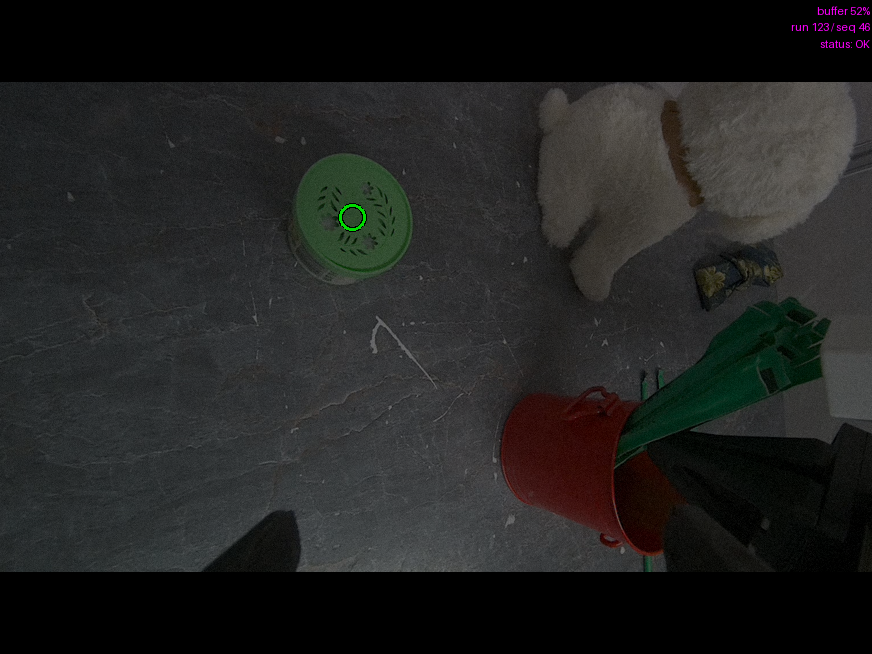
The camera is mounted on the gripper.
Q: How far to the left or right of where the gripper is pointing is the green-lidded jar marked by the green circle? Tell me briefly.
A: 75 millimetres to the left or so.
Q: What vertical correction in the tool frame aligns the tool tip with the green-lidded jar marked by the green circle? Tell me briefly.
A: Roughly 36 millimetres up.
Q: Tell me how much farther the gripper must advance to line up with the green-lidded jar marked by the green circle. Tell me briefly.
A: Looks like 161 millimetres.
